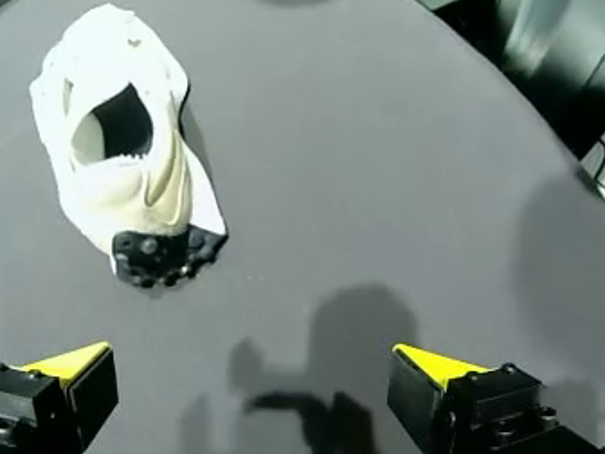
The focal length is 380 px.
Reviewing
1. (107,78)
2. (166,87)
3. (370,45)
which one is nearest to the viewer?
(107,78)

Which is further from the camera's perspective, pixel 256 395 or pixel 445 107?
pixel 445 107

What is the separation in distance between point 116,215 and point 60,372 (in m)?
0.121

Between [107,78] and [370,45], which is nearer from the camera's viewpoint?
[107,78]

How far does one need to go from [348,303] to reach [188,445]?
0.152 m

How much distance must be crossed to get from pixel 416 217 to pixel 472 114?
0.116 metres

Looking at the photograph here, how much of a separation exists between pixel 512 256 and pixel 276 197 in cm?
18.9

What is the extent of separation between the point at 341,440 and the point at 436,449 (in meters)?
0.173

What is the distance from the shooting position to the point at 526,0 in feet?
1.521

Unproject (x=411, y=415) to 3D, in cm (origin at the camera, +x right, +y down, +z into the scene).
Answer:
(3.1, 5.3, 9.5)

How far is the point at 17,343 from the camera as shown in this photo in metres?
0.252

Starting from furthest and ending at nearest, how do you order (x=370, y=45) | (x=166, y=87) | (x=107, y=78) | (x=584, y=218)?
(x=370, y=45) → (x=584, y=218) → (x=166, y=87) → (x=107, y=78)

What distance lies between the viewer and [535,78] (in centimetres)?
56.4

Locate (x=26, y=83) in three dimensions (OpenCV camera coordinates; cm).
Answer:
(-33.5, -17.5, 35.2)

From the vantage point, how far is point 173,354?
0.821 feet

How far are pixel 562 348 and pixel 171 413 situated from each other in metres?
0.296

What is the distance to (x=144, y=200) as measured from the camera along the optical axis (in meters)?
0.190

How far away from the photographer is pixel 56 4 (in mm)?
406

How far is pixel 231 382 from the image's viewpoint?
0.796 feet

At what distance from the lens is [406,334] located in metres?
0.249

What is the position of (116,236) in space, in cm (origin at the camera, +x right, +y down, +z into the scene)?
(-10.2, 0.6, 19.2)

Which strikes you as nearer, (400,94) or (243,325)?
(243,325)

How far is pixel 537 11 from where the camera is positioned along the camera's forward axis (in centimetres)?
45.8
